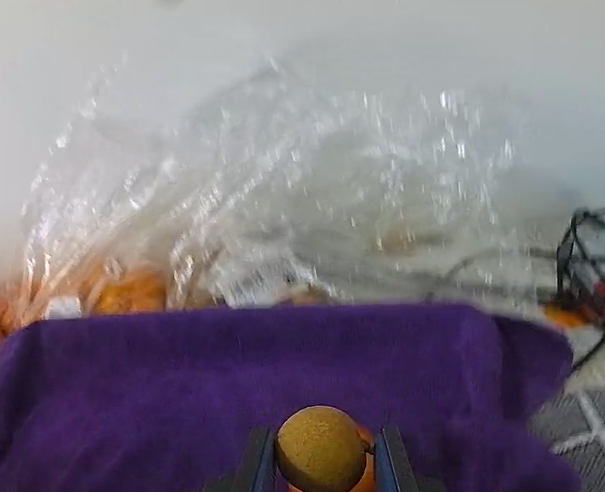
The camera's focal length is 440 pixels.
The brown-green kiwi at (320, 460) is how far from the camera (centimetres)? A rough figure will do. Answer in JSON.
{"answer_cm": 11}
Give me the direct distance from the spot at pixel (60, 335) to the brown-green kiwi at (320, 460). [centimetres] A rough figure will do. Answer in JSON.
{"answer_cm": 27}
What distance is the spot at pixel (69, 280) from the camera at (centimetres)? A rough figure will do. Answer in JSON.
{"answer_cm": 35}
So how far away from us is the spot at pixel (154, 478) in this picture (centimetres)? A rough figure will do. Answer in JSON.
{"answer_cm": 19}
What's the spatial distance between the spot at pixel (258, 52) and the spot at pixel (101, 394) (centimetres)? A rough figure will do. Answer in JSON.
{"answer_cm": 29}
